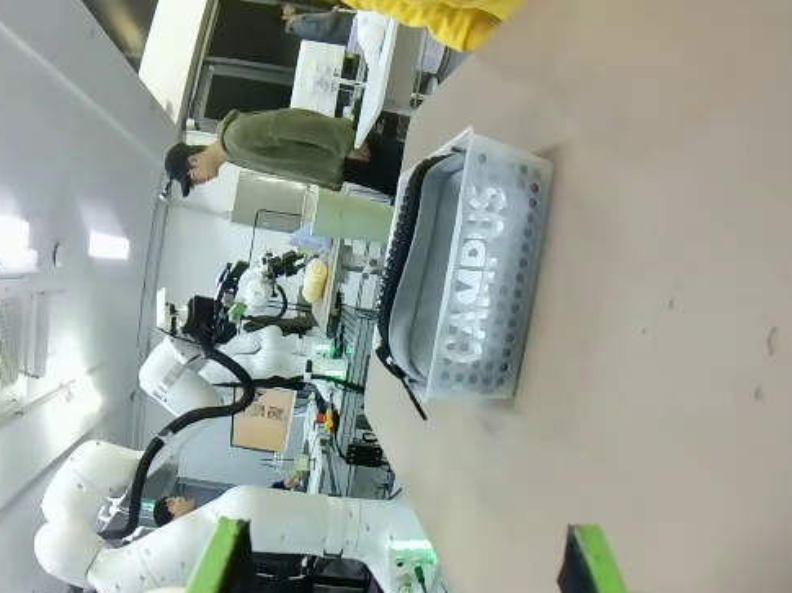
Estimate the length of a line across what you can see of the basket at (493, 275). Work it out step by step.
Real size ≈ 20.5 cm
Edges: (437, 398), (487, 138)
Size in pixels = √((487 - 437)² + (398 - 138)²) = 265 px
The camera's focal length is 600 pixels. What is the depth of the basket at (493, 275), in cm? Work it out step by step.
Distance from the camera = focal length · real size / size in pixels = 600 · 20.5 / 265 = 46.4 cm
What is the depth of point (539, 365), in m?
0.481
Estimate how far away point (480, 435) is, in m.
0.550
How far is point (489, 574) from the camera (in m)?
0.465
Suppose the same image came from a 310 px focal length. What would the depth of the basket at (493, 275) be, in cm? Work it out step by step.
Distance from the camera = focal length · real size / size in pixels = 310 · 20.5 / 265 = 24.0 cm
